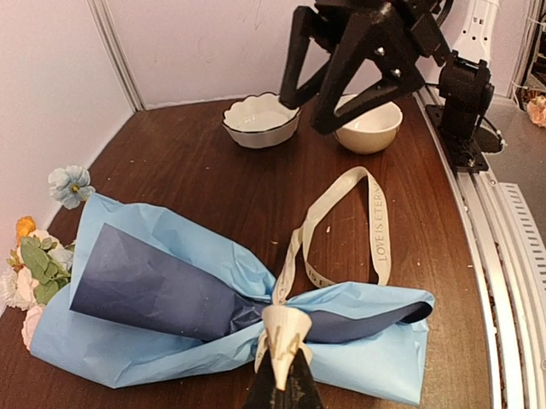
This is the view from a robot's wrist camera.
estimated 3D distance, the ribbon @ (379, 230) to the spot at (109, 209) - 12 inches
viewer distance to the ribbon @ (379, 230) - 13 inches
spatial distance the spot at (464, 49) to the spot at (321, 58) - 13 inches
the spot at (321, 58) camera depth - 23 inches
depth reading for the spot at (109, 209) - 10 inches
distance from the spot at (275, 391) to the spot at (423, 170) - 16 inches
distance camera to the spot at (423, 170) - 16 inches
the spot at (421, 227) depth - 13 inches
